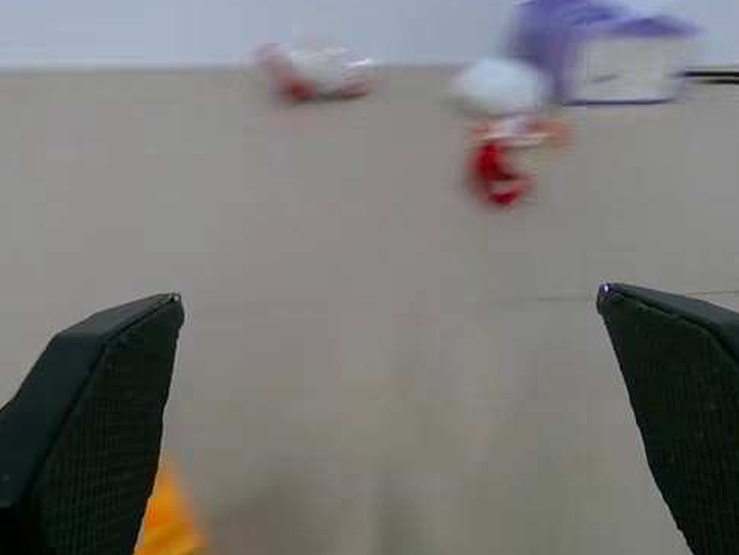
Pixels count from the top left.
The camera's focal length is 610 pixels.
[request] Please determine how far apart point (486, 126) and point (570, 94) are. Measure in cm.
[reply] approx 10 cm
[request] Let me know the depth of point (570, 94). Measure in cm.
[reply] Point (570, 94) sits about 51 cm away.
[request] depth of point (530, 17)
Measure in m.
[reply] Somewhere near 0.55 m.
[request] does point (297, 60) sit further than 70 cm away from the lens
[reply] no
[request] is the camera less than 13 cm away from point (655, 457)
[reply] yes
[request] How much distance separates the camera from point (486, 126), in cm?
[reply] Somewhere near 47 cm.
